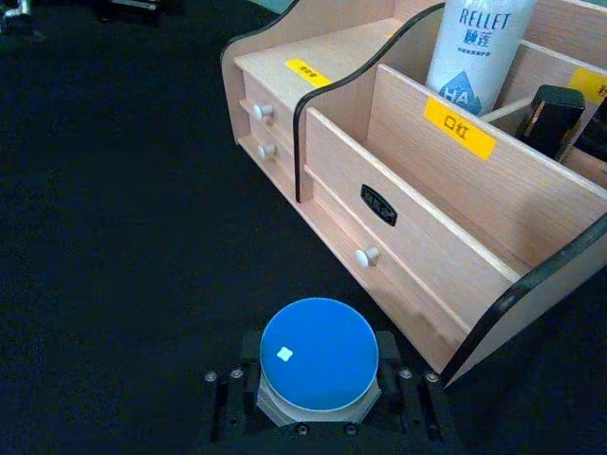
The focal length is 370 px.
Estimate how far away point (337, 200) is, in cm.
24.9
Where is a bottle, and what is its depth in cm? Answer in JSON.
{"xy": [481, 32], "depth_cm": 19.1}
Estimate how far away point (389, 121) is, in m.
0.259
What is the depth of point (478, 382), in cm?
21.3
